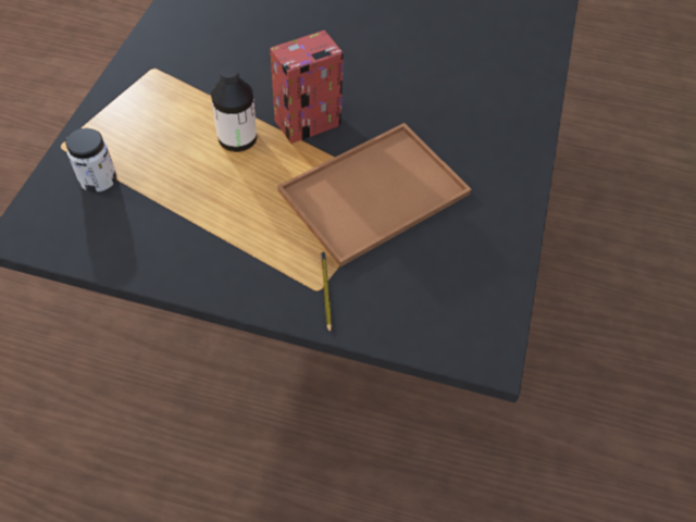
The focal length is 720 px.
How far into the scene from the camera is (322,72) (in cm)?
116.1

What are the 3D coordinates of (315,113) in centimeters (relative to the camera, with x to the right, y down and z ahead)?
(-5.5, -25.2, 122.8)

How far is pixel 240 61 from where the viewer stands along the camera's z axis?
137.4 cm

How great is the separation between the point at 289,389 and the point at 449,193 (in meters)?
0.709

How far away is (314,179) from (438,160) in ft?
0.706

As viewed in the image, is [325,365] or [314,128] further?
[325,365]

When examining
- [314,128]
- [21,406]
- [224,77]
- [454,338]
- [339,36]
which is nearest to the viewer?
[454,338]

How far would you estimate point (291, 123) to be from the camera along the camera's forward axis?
3.991 feet

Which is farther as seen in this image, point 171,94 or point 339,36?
point 339,36

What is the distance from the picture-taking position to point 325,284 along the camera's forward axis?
1086mm

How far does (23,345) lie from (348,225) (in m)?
1.003

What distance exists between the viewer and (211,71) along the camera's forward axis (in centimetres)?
135.5

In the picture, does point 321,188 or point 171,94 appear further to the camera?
point 171,94

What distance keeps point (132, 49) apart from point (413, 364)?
2.735 ft

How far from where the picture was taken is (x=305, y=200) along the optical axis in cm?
118.2

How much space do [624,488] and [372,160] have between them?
37.31 inches

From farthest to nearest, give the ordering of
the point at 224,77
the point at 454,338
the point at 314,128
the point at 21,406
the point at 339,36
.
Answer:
the point at 21,406 → the point at 339,36 → the point at 314,128 → the point at 224,77 → the point at 454,338

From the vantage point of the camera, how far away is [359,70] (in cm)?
137.2

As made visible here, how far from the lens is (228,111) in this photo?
116.2 centimetres

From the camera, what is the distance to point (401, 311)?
1073 millimetres

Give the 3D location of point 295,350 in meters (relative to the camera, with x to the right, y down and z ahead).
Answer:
(-0.128, 0.218, 1.746)

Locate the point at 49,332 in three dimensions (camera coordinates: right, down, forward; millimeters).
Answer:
(-727, 173, 1750)

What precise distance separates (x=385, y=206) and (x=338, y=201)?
7.7cm
